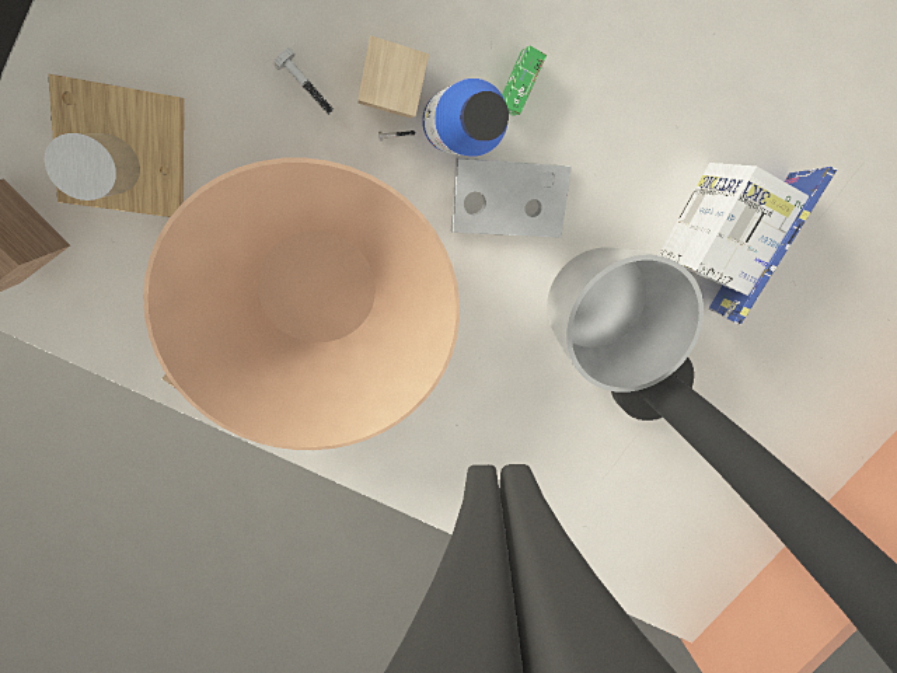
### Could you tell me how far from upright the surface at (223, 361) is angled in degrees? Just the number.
36

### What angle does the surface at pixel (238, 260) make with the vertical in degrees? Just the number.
37

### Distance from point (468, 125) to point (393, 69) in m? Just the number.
0.109

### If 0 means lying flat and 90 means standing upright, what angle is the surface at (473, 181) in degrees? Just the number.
0

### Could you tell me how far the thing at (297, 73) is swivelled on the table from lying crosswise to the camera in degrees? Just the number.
49

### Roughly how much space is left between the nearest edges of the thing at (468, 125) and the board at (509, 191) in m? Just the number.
0.005

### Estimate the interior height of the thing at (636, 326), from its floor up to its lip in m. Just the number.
0.079

